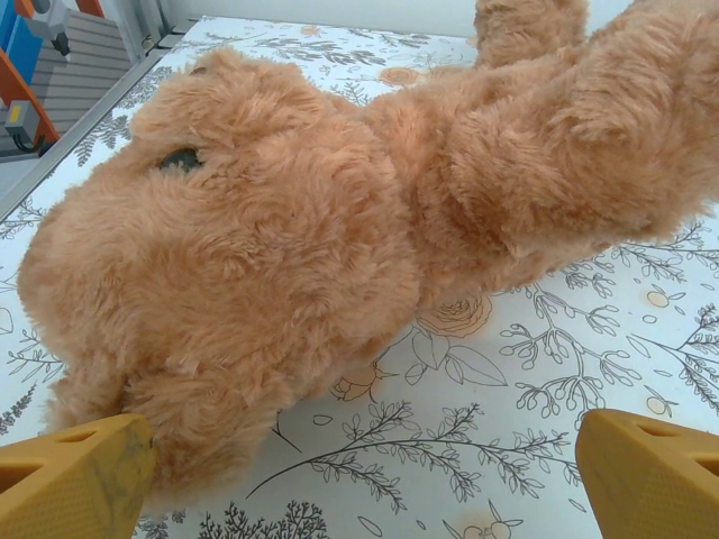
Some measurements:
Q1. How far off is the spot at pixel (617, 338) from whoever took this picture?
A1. about 0.188m

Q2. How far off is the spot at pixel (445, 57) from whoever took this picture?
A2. about 0.347m

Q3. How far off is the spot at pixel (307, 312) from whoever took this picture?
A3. about 0.112m

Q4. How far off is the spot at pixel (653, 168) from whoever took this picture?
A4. about 0.096m

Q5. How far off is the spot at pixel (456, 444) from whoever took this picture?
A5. about 0.159m

